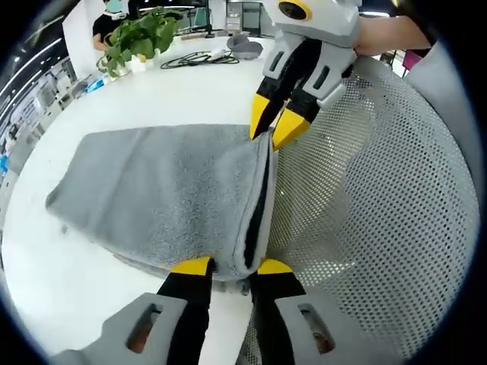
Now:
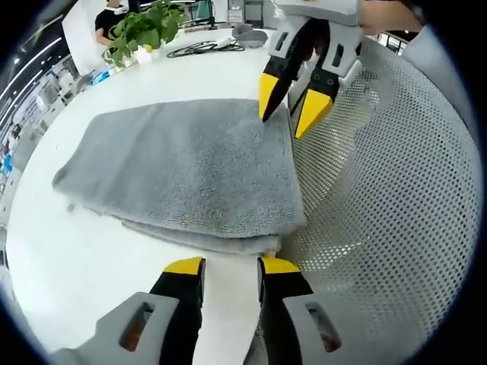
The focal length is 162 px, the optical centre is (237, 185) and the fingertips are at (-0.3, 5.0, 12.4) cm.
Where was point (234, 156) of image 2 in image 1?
[217, 195]
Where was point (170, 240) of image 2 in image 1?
[158, 275]
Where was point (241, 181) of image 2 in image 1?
[223, 223]
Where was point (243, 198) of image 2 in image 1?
[224, 242]
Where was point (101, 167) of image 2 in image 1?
[91, 194]
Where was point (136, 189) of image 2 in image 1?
[124, 223]
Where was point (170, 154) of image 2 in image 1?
[156, 189]
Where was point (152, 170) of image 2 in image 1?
[139, 205]
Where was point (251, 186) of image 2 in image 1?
[232, 229]
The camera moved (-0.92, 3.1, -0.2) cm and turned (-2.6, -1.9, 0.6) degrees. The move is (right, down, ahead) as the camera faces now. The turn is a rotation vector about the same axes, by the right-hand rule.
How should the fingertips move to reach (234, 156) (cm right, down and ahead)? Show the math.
Match in image 1: (217, 195)
Lens distortion: small
With the camera's turn undone = (217, 195) rotated by (2.6, 1.9, -0.6) degrees = (223, 188)
Shift in y = 188 - 156 = 32 px
Pixels from centre = 188 - 185 = 3 px
Depth = (focal length * move down - pixels from centre * move ahead) / shift = (162 * 3.1 - 3 * (-0.2)) / 32 = (502.2 - (-0.6)) / 32 = 502.8 / 32 = 15.7 cm
Right of the camera = (x - centre x) * depth / focal length = (234 - 237) * 15.7 / 162 = -0.3 cm
Down from the camera = (y - centre y) * depth / focal length = (156 - 185) * 15.7 / 162 = -2.8 cm
Offset = (right, down, depth) - fingertips = (-0.3, -2.8, 15.7) - (-0.3, 5.0, 12.4) = (0.0, -7.8, 3.3) cm
Between the fingers? no
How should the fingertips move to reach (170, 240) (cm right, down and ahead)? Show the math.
Match in image 1: (158, 275)
Lens distortion: too large to triangulate
Depth by eye ~ 13.2 cm
Right of the camera ~ -6.1 cm
Down from the camera ~ 5.0 cm
Offset = (right, down, depth) - fingertips = (-6.1, 5.0, 13.2) - (-0.3, 5.0, 12.4) = (-5.8, 0.0, 0.8) cm
Between the fingers? no
